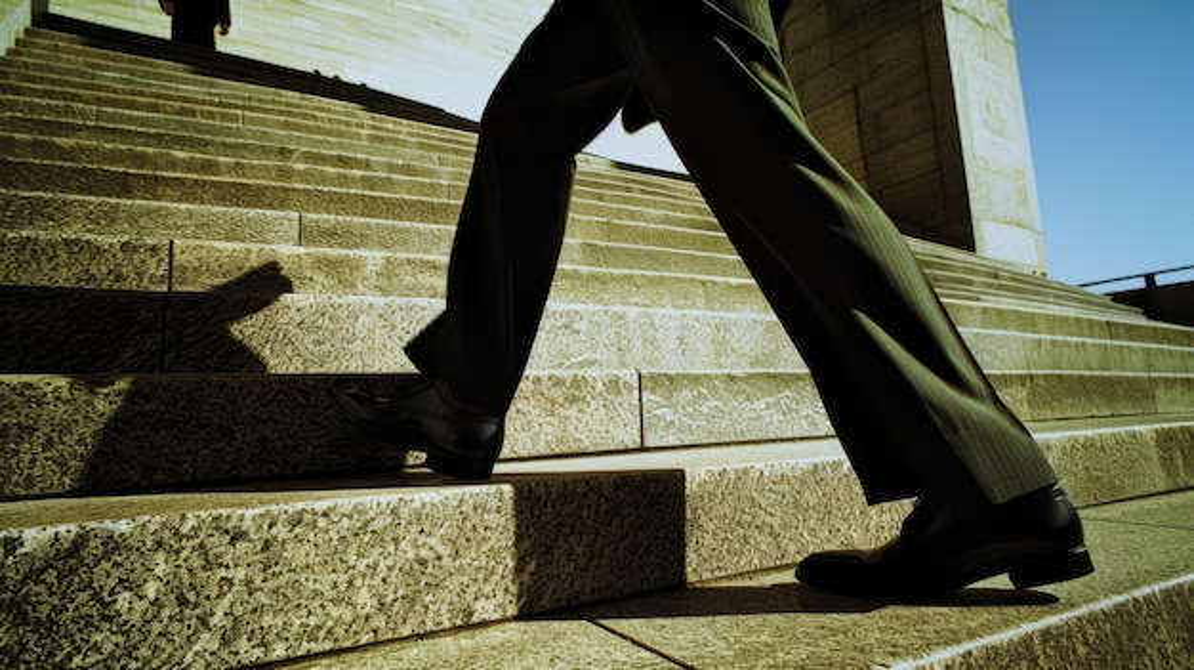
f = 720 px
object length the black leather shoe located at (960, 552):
29 cm.
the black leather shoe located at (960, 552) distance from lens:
74 cm.
